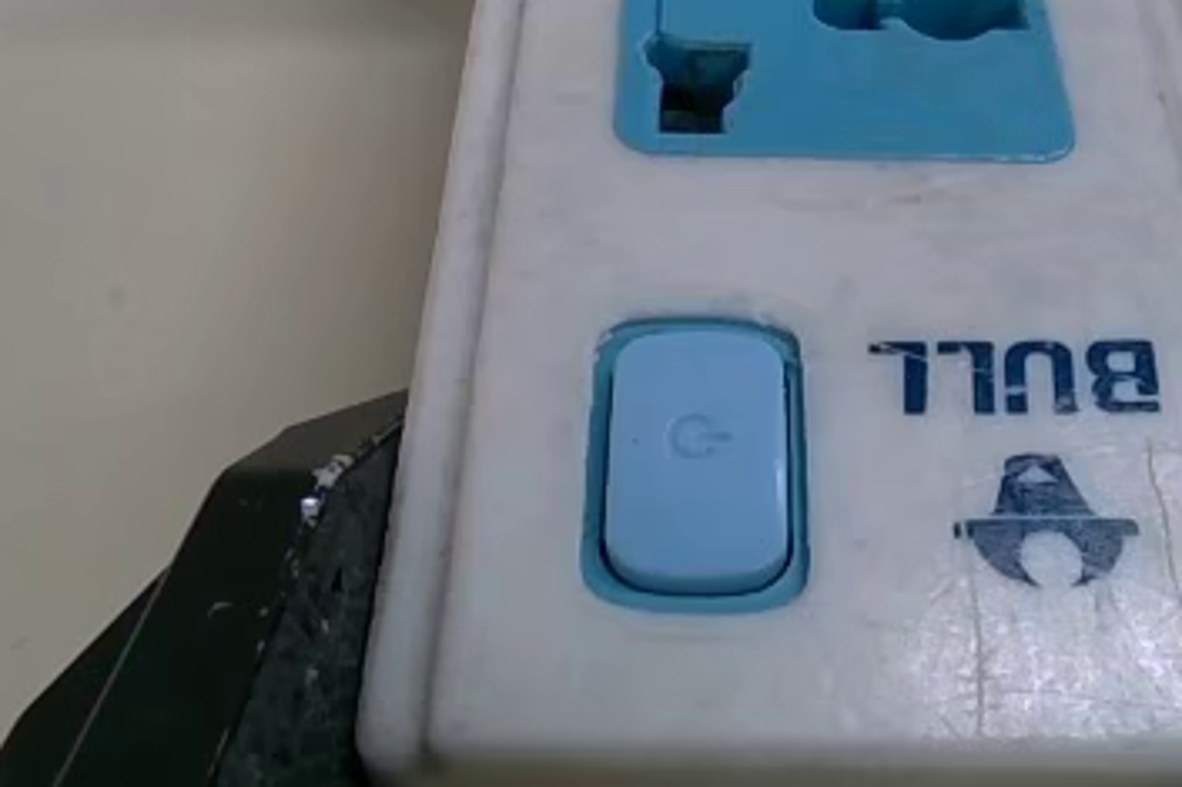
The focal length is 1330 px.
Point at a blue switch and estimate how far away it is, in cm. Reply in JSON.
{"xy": [698, 460], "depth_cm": 7.6}
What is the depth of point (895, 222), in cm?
8.7
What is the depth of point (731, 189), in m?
0.09
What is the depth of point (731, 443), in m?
0.08
